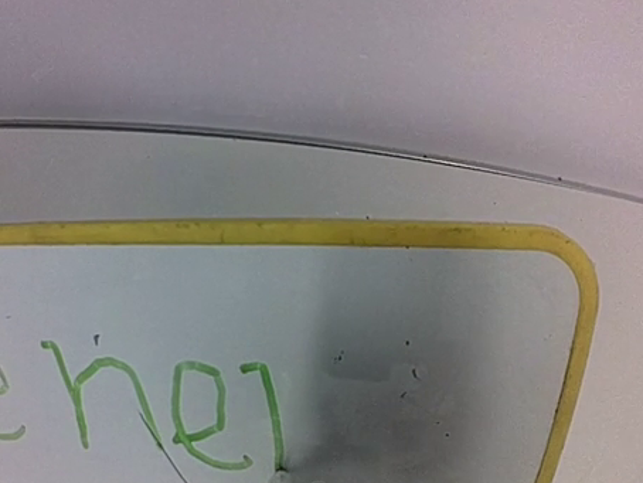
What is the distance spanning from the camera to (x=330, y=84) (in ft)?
1.67

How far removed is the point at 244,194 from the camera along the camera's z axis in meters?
0.46

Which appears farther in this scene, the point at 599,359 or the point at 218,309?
the point at 599,359

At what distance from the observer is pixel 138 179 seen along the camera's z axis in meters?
0.48

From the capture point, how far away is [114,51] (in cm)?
53.9

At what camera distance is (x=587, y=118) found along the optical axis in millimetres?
450

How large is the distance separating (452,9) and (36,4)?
505mm

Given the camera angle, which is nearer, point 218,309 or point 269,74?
point 218,309

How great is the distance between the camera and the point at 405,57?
467 millimetres

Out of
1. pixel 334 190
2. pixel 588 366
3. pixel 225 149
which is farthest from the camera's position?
pixel 225 149

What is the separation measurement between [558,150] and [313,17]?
29.2cm

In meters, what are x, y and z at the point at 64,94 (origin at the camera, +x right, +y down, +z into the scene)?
(-0.357, -0.214, 0.603)

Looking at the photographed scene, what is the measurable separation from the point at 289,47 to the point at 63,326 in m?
0.43

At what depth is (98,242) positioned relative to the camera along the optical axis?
119 millimetres

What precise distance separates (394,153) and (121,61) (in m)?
0.35

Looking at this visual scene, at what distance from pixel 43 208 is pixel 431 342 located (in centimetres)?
46.4

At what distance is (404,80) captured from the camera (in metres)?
0.48

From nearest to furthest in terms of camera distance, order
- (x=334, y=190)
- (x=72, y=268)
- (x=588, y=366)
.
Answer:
(x=72, y=268)
(x=588, y=366)
(x=334, y=190)

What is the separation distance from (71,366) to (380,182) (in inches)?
14.72

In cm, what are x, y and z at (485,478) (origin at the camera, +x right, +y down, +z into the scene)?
(5.2, 7.3, 13.5)

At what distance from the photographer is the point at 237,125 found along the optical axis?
57.3cm

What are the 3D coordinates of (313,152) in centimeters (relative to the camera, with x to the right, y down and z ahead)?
(-0.8, -9.4, 50.8)

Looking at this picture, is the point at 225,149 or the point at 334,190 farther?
the point at 225,149
